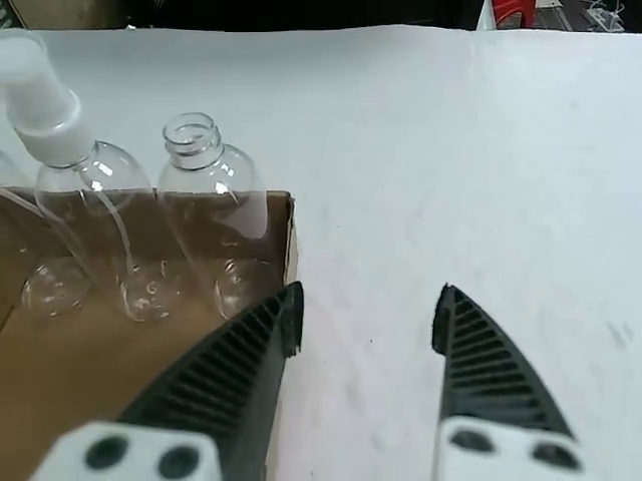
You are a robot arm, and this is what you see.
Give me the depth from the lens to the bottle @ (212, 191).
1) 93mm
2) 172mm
2
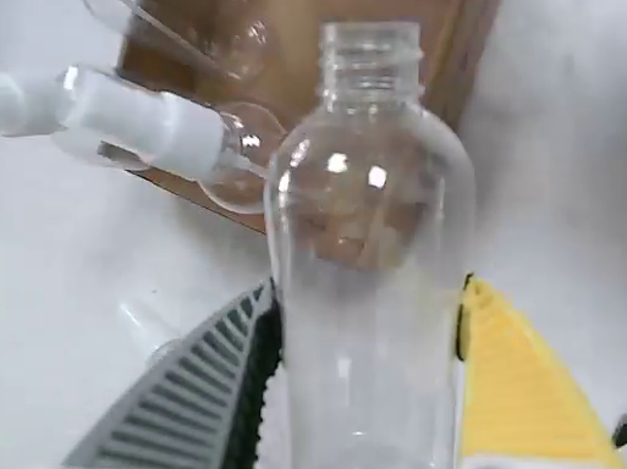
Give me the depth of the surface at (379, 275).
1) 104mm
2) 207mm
1
